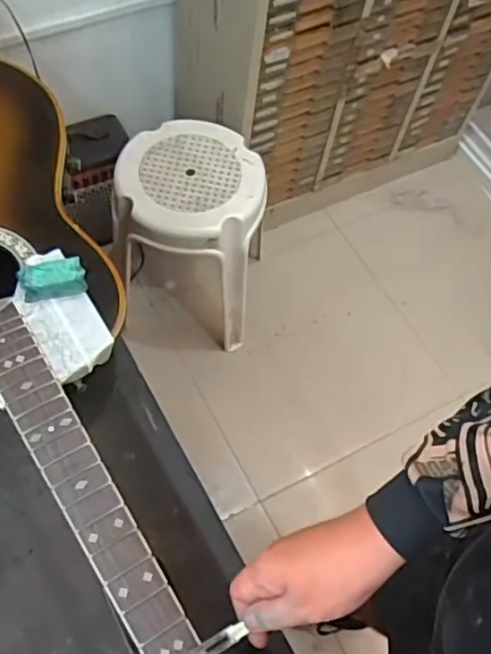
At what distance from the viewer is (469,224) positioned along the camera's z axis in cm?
191.3

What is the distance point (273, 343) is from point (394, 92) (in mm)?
690

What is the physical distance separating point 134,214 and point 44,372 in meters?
0.72

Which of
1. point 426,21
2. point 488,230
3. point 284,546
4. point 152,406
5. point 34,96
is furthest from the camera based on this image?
point 488,230

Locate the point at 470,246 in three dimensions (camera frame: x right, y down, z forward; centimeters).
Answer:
(66.7, -23.3, 187.5)

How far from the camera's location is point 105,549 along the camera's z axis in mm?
523

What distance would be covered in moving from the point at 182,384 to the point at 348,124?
780mm

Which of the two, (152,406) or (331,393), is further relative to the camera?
(331,393)

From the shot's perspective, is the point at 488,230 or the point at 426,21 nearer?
the point at 426,21

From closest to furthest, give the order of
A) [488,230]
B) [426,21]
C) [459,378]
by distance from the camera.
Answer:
[426,21] → [459,378] → [488,230]

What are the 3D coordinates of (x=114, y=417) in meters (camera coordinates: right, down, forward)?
(-0.150, 0.106, 0.692)

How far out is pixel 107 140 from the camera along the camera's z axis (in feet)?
5.37

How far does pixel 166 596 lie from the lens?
0.51m

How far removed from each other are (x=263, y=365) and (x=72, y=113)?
80.0 centimetres

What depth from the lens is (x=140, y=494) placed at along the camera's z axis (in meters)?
0.67

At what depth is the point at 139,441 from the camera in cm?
68.5

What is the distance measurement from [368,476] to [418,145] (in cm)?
98.3

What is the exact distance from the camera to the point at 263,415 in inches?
60.85

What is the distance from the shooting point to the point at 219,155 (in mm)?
1360

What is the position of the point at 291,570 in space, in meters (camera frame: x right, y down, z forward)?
(0.035, 0.188, 0.460)

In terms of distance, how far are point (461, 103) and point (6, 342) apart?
155.0 centimetres

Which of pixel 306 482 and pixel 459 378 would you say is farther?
pixel 459 378

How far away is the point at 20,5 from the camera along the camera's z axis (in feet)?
4.63
